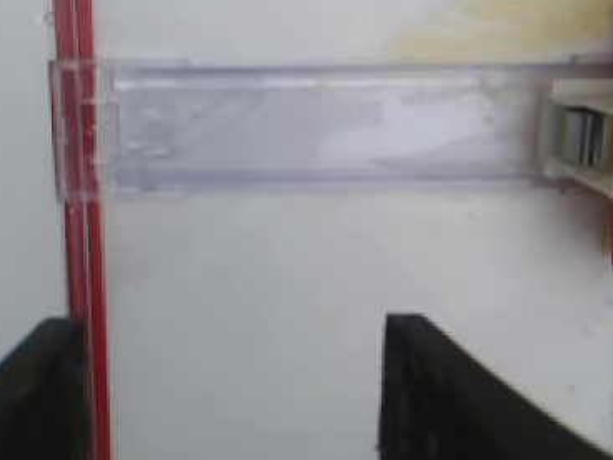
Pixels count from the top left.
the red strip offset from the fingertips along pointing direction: 11 cm
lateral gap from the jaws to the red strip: left 4 cm
